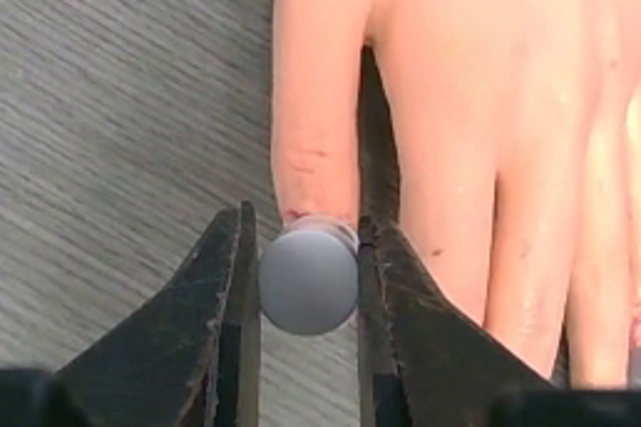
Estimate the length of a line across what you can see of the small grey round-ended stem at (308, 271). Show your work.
True size ~ 1.7 cm
Edge pixels: (308, 217), (308, 336)
Size in pixels = 336 - 217 = 119 px
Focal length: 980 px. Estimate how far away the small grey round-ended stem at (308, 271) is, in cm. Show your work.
Distance from the camera = focal length * true size / size in pixels = 980 * 1.7 / 119 = 14.0 cm
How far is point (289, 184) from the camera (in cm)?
19.2
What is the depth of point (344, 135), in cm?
19.1
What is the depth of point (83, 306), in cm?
20.6
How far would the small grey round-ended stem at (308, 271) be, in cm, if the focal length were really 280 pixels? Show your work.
Distance from the camera = focal length * true size / size in pixels = 280 * 1.7 / 119 = 4.0 cm
